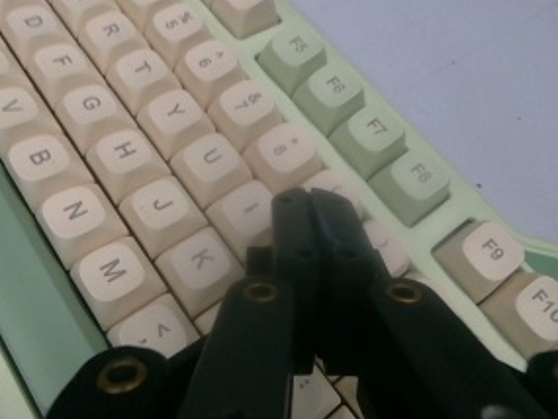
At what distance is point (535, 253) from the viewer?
0.13m

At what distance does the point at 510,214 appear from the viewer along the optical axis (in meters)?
0.17

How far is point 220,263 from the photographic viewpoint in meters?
0.11

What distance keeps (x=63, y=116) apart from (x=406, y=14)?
0.18 metres

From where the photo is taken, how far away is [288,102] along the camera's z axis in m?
0.14

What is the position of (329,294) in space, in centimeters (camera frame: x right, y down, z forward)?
(0.9, 1.5, 7.6)

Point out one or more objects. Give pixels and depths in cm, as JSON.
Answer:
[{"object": "keyboard", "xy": [102, 163], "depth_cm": 11.3}]

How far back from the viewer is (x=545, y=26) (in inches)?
9.61

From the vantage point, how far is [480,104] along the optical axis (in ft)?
0.66

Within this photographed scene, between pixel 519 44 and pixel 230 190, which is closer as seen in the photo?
pixel 230 190

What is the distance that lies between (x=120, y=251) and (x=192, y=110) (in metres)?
0.05

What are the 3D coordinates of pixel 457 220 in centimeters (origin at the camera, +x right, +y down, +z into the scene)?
(5.3, 0.3, 12.7)

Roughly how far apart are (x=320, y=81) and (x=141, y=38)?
58mm

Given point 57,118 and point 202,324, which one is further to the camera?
point 57,118

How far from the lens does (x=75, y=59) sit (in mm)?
127

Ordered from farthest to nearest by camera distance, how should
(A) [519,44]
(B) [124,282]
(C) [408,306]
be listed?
(A) [519,44]
(B) [124,282]
(C) [408,306]

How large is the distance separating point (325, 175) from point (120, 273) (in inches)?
2.35

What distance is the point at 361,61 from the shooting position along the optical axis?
0.651 feet
